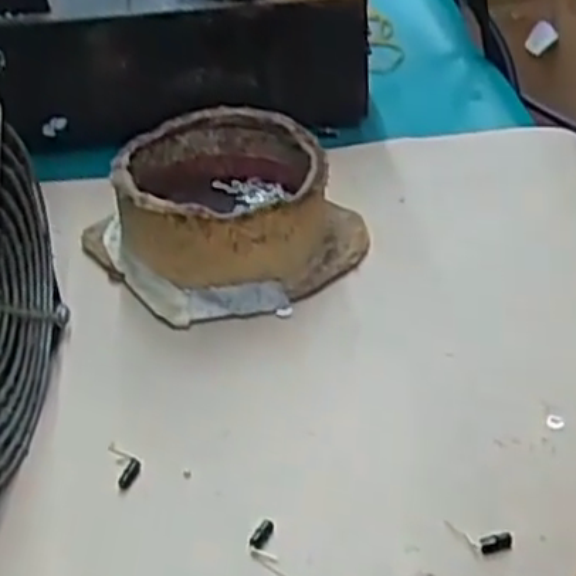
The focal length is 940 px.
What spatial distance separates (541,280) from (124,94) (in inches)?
8.32

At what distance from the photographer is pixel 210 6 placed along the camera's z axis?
41.8 centimetres

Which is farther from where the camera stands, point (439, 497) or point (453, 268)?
point (453, 268)

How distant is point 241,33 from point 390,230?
0.380 feet

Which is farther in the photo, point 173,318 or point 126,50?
point 126,50

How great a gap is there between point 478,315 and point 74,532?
0.546 feet

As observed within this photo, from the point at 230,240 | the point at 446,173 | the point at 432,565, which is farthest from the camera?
the point at 446,173

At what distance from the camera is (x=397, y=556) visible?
10.94 inches

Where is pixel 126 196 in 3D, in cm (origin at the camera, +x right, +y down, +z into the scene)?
(-6.1, -3.5, 35.8)

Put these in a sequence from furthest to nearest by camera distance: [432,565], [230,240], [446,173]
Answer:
[446,173]
[230,240]
[432,565]

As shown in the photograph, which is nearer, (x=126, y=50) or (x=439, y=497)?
(x=439, y=497)

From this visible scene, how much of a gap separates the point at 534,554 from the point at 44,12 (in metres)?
0.305

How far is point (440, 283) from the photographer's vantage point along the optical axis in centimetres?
37.4

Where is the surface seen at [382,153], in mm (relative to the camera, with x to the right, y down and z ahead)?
(44, -63, 436)

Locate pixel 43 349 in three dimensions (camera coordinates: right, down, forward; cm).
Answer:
(-8.5, 2.1, 32.9)

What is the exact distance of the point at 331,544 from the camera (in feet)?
0.920

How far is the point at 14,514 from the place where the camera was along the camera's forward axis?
0.298 m

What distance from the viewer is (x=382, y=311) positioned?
36.0 cm

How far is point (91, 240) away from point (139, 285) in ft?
0.126

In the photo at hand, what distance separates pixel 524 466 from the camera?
30.1cm

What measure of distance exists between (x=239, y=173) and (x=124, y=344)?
0.345ft

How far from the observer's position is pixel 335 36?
0.427 meters

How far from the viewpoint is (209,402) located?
32.7 cm
